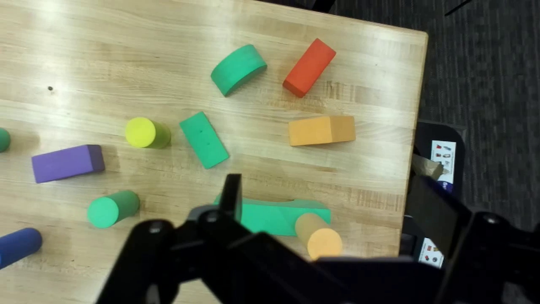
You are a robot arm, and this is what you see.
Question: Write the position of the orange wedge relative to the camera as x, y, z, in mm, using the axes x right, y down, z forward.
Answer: (71, -29, 433)

